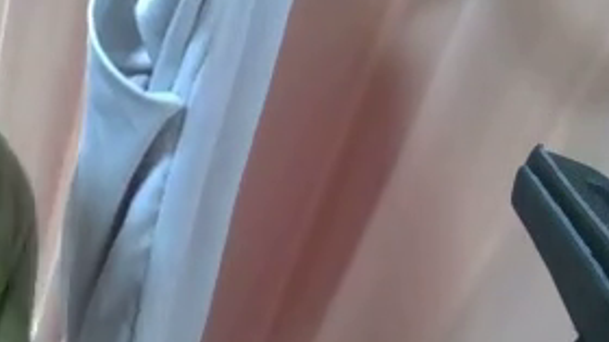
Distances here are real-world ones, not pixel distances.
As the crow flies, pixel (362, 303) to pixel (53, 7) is 20 inches.
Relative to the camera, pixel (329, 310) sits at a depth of 32 inches.
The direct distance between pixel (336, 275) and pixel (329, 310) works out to 2 inches.
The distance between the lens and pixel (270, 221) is 32 inches.
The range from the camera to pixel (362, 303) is 31 inches.
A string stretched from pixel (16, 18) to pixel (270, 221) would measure 16 inches.
